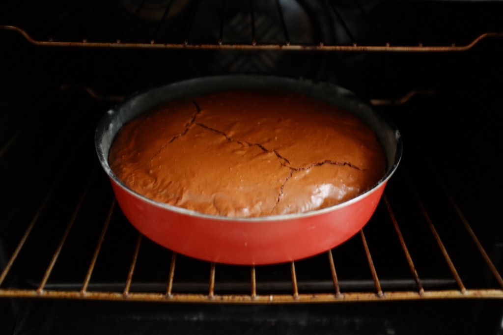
Q1. What's the overall length of the baked dessert?
[A] 6.2 inches
[B] 9.4 inches
[C] 14.0 inches
A1. [B] 9.4 inches

